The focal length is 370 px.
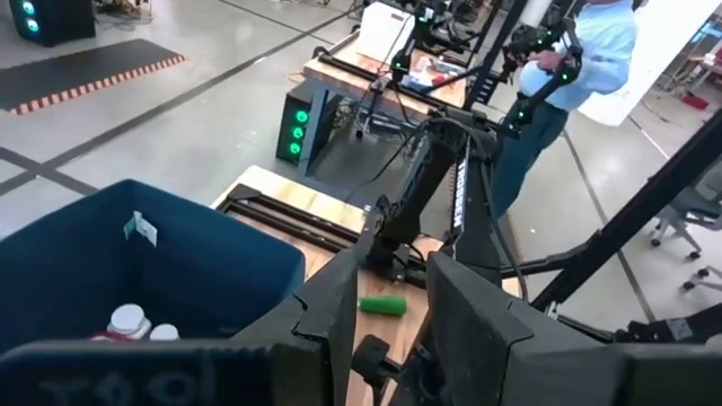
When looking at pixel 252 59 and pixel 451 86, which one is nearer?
pixel 451 86

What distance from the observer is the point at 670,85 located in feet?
17.521

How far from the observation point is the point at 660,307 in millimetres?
2676

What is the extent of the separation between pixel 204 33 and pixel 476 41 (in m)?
3.033

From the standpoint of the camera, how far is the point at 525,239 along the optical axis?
276.0 centimetres

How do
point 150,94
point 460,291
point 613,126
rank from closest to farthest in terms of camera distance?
point 460,291 → point 150,94 → point 613,126

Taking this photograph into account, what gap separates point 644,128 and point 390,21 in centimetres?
492.3

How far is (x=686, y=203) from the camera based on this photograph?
3112 mm

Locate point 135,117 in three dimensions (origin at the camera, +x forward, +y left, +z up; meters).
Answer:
(2.510, 1.575, 0.614)

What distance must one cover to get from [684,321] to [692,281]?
313.2cm

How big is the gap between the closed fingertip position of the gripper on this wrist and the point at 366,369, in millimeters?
433

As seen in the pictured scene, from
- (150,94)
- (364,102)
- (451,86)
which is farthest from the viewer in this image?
(150,94)

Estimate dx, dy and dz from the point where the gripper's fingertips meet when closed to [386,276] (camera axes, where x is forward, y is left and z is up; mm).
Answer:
(732, -42, -143)

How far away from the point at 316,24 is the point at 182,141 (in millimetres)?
3782

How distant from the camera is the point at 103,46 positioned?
3138 mm

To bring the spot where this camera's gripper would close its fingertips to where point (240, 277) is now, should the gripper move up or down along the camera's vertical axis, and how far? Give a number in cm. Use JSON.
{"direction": "down", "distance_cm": 8.0}

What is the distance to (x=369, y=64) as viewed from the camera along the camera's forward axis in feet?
6.517

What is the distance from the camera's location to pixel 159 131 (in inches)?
96.94

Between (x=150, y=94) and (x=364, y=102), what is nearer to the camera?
(x=364, y=102)

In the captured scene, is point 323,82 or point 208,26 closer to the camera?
point 323,82

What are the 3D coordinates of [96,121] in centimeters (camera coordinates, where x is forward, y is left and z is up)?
(235.4, 173.7, 55.5)

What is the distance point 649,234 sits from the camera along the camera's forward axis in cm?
349.8

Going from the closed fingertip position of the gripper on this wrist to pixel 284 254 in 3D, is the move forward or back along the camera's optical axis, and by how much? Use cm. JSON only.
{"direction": "forward", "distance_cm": 36.4}

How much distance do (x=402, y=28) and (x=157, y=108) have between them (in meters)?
1.846

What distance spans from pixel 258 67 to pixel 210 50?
1.698 ft

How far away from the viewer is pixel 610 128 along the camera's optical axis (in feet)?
17.882

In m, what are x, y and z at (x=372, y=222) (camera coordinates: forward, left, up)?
(0.933, -0.024, -0.041)
